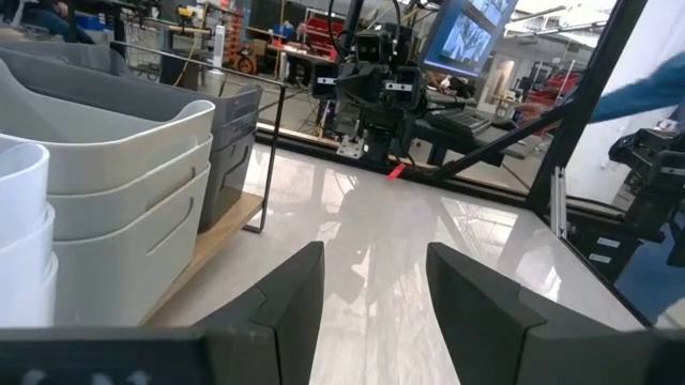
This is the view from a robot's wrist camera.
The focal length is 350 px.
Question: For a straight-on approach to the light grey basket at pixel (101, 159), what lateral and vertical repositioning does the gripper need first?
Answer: Left 13.2 cm, then up 1.4 cm.

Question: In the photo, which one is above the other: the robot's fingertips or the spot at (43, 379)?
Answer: The robot's fingertips.

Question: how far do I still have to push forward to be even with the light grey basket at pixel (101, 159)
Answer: ~7.0 cm.

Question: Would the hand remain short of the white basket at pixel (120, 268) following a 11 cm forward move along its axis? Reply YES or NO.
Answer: NO.

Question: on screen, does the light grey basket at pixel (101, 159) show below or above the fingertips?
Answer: Above.

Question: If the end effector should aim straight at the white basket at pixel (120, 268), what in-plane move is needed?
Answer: Left 14.6 cm, then down 5.7 cm.

